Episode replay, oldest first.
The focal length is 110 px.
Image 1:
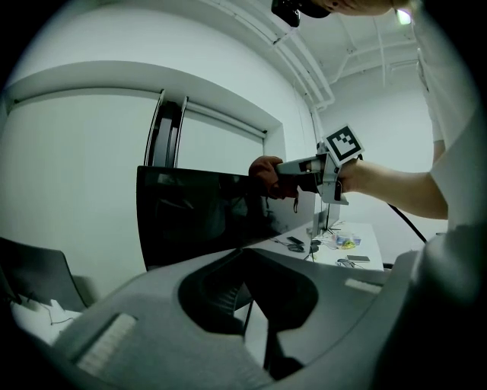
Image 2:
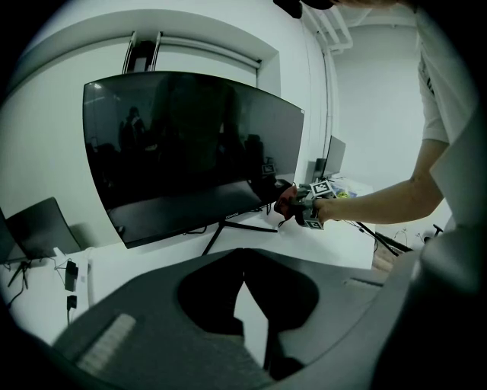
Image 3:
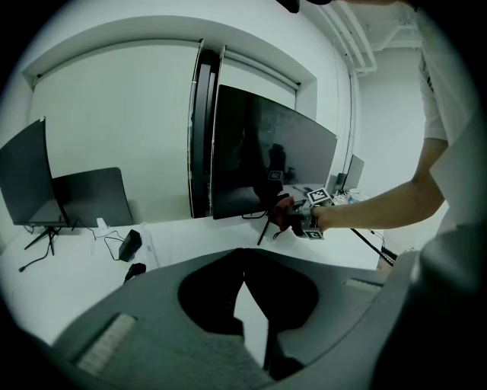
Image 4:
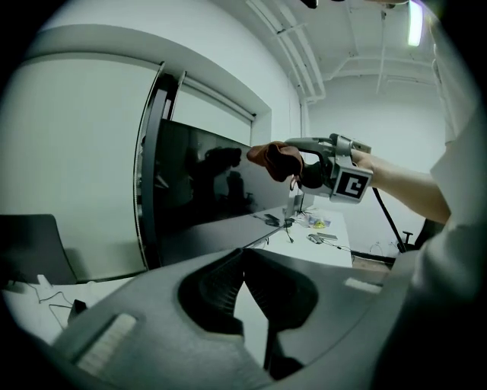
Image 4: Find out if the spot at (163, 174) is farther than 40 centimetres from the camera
no
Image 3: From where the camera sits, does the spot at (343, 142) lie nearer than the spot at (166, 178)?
no
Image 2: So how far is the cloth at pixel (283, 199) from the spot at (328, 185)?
about 17.4 centimetres
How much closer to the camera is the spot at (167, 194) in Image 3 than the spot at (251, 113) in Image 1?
15.4 centimetres
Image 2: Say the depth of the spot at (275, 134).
about 32.5 centimetres
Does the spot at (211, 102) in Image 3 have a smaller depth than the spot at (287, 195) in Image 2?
no
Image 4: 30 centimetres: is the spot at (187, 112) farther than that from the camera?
yes
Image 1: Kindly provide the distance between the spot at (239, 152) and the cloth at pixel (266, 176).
about 62.0 centimetres
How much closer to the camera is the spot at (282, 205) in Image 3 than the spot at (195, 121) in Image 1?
19.5 centimetres
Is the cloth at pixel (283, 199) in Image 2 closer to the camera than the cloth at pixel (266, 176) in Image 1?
no
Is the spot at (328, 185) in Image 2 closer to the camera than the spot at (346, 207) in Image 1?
yes
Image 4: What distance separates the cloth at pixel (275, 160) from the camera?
about 22.1 centimetres
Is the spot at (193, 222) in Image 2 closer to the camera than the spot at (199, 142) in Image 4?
no
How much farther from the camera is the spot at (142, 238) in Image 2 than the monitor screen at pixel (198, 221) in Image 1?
3.0 centimetres
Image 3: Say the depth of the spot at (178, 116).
about 47.9 centimetres
